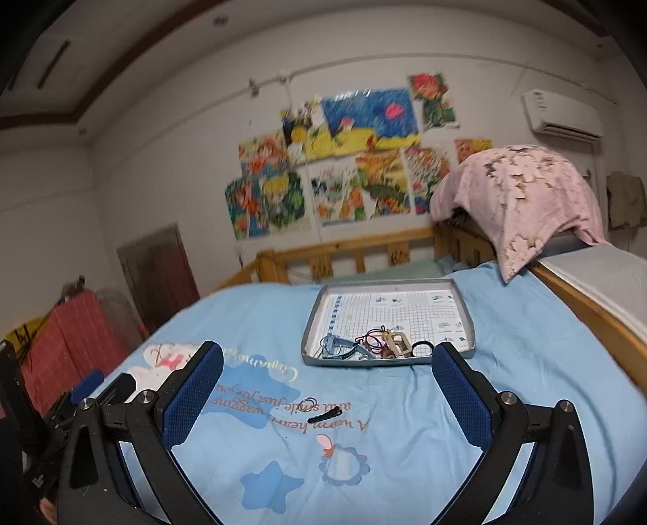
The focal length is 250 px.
Prompt: Compute the depth of point <115, 234> in camera coordinates. (Unit: cm) A rough figure will do.
Response: 170 cm

Prompt: Camera-to-point <359, 192> range (cm)? A rough figure will do.
Response: 132 cm

Prompt: Could you check which is nearer to the camera, point <259, 165> or point <528, 266>?
Response: point <528, 266>

Prompt: Can you tell how far point <123, 331> is from the camera (cm)? A rough figure will do.
Response: 162 cm

